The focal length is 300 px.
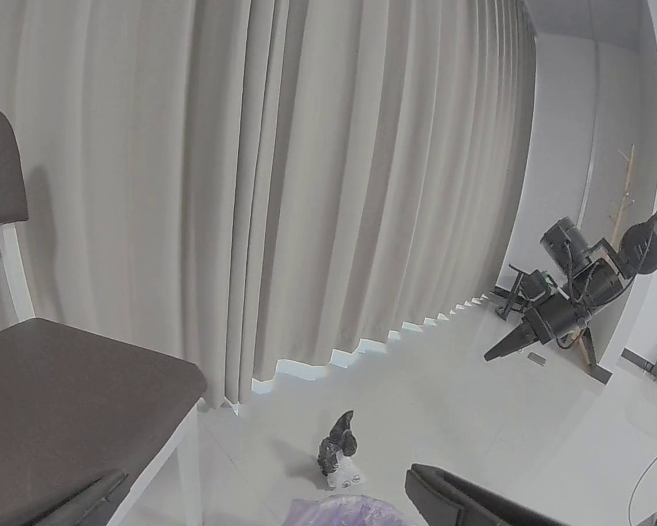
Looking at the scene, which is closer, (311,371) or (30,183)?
(30,183)

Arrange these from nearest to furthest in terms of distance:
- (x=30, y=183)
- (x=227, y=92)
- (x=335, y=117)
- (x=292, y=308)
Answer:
(x=30, y=183)
(x=227, y=92)
(x=335, y=117)
(x=292, y=308)

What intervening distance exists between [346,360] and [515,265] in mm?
2012

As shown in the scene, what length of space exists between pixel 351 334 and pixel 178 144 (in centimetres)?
96.7

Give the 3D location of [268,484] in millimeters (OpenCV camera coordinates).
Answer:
(-125, 538, 595)

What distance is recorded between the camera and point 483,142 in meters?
1.793

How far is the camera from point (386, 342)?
4.715 ft

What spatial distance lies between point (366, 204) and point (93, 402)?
103.9cm

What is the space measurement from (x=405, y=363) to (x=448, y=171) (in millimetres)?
986

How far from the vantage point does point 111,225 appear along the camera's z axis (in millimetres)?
511

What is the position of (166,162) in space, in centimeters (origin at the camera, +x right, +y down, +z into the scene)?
(-31.2, -21.6, 54.0)

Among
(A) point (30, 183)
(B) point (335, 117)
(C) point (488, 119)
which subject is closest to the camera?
(A) point (30, 183)

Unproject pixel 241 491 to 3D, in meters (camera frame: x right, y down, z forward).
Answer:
(-0.186, 0.538, 0.553)

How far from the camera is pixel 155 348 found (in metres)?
0.637

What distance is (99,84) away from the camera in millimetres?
423

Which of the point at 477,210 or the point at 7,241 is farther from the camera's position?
the point at 477,210

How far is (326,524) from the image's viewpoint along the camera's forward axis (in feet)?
1.175

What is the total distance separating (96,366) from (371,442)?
0.814 metres

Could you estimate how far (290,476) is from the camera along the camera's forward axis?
634 millimetres

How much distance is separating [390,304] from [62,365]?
128.6 cm

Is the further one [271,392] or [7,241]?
[271,392]

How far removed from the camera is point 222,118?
0.605m

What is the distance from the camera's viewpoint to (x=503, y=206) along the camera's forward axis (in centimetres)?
244.5
